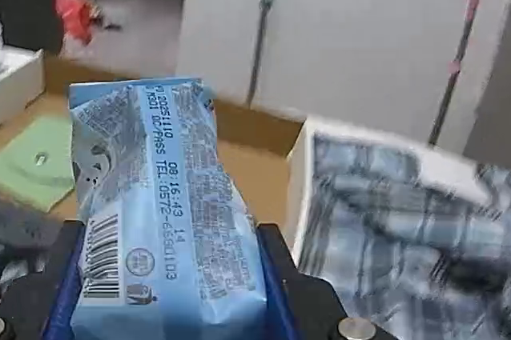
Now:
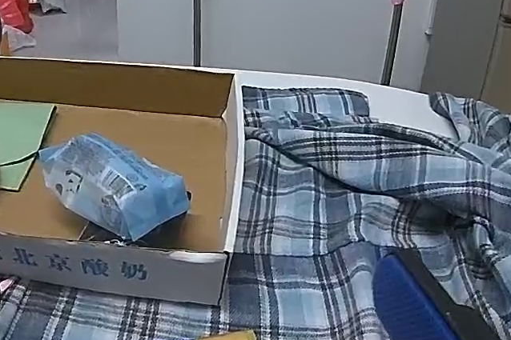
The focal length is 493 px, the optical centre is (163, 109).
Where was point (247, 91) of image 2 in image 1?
[314, 139]
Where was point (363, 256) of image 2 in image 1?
[401, 300]
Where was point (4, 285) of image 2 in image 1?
hidden
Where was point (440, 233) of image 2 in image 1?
[472, 291]
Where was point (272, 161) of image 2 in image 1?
[328, 203]
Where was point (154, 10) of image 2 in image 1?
[216, 43]
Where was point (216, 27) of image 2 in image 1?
[276, 69]
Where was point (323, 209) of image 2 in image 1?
[369, 253]
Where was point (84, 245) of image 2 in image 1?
hidden
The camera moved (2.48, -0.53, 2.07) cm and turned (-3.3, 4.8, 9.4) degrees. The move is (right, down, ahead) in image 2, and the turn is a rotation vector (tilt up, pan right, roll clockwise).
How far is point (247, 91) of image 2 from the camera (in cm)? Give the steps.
In image 1: (314, 139)
Lens distortion: too large to triangulate
Depth by eye ≈ 44.5 cm
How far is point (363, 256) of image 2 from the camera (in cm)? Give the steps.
In image 1: (401, 300)
Lens distortion: too large to triangulate
Depth by eye ≈ 24.8 cm
